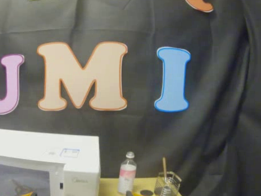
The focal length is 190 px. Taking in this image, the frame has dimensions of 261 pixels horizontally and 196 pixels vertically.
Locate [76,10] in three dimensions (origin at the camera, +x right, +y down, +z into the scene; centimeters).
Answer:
(-20.8, -44.7, 68.6)

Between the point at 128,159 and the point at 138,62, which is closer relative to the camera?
the point at 128,159

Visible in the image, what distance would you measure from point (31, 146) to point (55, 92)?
0.30 m

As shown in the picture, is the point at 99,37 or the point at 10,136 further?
the point at 99,37

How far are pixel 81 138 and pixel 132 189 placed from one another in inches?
12.60

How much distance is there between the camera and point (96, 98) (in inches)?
27.66

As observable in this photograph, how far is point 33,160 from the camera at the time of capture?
0.34 metres

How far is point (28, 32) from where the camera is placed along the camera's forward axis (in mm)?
657

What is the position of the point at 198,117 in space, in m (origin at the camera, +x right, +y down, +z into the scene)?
(0.309, 0.089, 0.773)

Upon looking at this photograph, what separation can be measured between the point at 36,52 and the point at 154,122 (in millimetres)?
595

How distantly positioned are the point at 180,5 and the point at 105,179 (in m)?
0.97

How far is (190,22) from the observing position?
757mm

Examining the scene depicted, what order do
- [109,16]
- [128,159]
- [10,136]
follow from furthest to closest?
[109,16], [128,159], [10,136]

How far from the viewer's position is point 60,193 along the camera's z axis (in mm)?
360

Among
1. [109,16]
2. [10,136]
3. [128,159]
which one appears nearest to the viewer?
[10,136]

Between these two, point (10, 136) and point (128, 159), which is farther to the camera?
point (128, 159)

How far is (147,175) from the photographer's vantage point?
0.75 metres

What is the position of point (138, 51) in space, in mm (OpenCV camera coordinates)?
(38, -218, 727)

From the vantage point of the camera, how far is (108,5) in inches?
27.90

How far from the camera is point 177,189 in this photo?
1.944 feet

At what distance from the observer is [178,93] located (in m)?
0.76

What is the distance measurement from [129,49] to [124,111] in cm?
28.6
